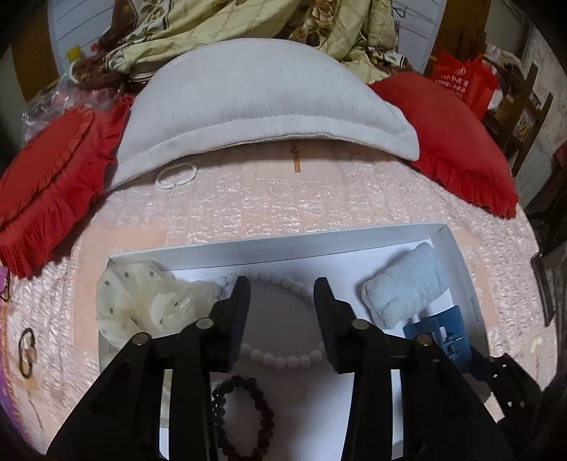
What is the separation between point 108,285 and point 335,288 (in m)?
0.18

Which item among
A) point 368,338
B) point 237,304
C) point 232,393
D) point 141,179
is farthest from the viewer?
point 141,179

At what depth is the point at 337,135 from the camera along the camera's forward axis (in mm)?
211

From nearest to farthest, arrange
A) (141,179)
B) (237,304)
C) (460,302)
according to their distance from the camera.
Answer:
(237,304) < (460,302) < (141,179)

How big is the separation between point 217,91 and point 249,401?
0.28 meters

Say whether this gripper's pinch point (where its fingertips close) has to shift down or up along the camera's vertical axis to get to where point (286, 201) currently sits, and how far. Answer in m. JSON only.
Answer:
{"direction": "up", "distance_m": 0.066}

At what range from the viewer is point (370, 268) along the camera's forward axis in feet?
0.62

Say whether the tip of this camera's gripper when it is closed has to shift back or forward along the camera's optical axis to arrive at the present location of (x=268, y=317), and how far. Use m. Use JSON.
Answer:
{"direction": "forward", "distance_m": 0.030}

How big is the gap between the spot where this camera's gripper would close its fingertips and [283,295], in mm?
43

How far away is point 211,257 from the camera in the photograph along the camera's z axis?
16.6 cm

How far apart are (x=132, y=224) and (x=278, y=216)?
15.4 centimetres

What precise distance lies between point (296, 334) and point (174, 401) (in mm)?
125

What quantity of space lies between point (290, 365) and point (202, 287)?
8.7 centimetres

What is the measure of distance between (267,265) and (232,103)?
163 millimetres

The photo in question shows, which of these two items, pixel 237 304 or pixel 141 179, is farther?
pixel 141 179

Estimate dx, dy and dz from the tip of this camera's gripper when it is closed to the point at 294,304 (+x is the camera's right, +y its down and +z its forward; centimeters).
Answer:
(1.1, 2.3, 3.7)

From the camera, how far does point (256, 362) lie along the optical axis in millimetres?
142

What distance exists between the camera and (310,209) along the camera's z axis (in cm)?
21.9

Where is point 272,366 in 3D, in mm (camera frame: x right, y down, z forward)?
(-6, 100, 141)

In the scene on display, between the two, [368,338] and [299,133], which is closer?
[368,338]

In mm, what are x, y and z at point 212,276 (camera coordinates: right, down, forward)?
(-57, 37, 174)

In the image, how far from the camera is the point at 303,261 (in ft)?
0.61

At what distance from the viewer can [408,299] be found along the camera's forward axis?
0.14 meters

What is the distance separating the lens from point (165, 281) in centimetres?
14.0

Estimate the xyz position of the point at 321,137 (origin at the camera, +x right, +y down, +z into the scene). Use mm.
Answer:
(44, -101, 215)

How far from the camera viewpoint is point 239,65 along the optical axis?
195 millimetres

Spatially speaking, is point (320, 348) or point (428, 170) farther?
point (428, 170)
